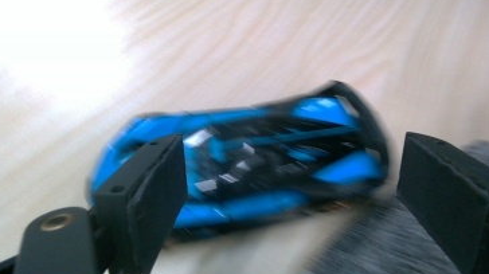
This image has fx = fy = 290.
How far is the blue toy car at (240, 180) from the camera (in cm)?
15.5
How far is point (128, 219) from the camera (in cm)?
6.4
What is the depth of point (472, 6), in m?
0.306
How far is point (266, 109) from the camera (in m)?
0.165
